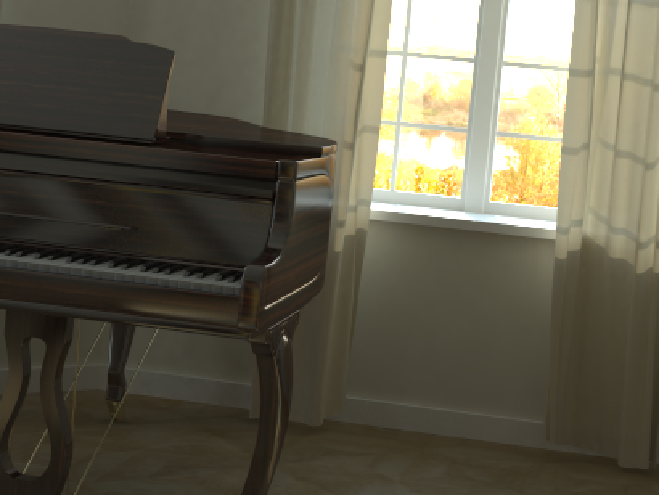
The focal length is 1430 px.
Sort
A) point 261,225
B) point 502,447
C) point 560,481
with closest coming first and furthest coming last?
point 261,225
point 560,481
point 502,447

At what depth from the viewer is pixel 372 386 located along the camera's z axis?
5717 millimetres

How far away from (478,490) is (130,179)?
1.87m

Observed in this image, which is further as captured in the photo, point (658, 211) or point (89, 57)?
point (658, 211)

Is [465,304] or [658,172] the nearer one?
[658,172]

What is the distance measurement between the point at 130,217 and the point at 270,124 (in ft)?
5.71

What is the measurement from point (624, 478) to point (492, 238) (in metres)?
1.03

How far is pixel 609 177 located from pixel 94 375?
7.36ft

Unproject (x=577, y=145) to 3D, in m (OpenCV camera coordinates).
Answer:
(0.93, -0.38, 5.26)

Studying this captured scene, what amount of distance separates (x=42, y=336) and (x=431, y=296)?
1.91m

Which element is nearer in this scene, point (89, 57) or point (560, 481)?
point (89, 57)

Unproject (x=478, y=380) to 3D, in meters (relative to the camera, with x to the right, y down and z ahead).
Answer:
(0.59, 0.52, 5.62)

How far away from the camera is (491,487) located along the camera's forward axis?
16.4 feet

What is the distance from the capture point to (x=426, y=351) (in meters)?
5.65

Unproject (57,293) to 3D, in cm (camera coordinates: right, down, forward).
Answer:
(-68, 11, 363)

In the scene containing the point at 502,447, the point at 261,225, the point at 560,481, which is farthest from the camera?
the point at 502,447

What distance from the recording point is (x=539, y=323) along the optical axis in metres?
5.54

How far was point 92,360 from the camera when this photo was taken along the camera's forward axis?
19.5ft

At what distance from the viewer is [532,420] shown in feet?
18.3

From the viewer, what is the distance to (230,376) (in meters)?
5.84

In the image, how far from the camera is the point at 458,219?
18.1 ft

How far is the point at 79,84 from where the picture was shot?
390cm

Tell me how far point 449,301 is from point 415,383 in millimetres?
355
